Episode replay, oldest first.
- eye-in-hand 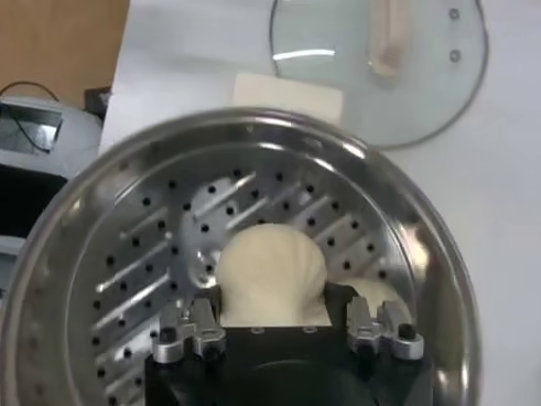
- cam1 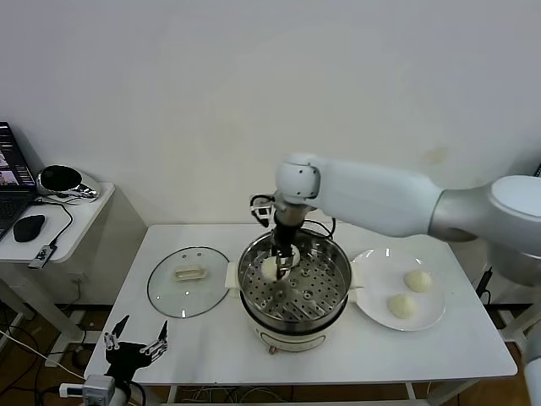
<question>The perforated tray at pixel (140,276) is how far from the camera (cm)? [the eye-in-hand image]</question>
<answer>28.5</answer>
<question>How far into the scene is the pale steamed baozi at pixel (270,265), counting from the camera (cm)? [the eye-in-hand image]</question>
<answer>22.6</answer>
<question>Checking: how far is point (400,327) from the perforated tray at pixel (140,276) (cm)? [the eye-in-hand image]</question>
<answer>20.4</answer>
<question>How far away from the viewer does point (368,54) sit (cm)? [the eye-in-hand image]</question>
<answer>46.8</answer>
